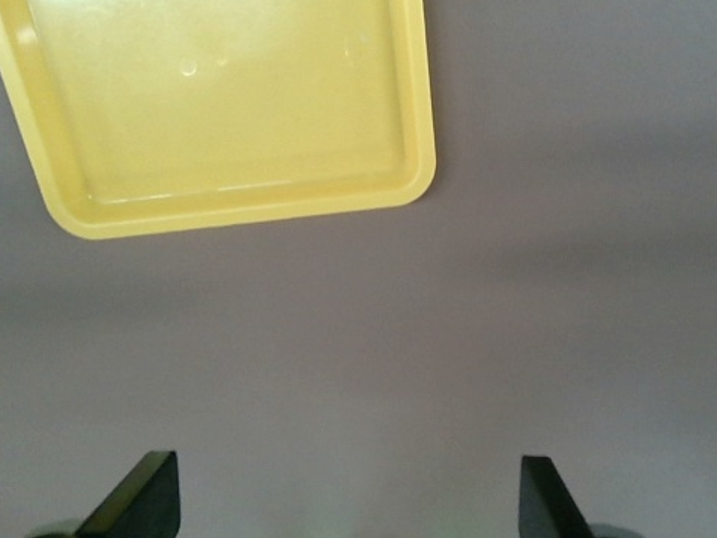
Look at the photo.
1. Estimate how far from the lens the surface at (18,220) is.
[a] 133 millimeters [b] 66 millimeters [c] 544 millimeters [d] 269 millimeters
c
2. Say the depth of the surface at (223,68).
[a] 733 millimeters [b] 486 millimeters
b
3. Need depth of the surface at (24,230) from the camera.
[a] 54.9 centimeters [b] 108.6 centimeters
a
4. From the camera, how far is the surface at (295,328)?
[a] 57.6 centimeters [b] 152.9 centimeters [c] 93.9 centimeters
a
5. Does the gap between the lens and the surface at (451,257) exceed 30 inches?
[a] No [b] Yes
a
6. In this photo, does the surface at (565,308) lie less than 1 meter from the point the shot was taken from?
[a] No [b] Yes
b
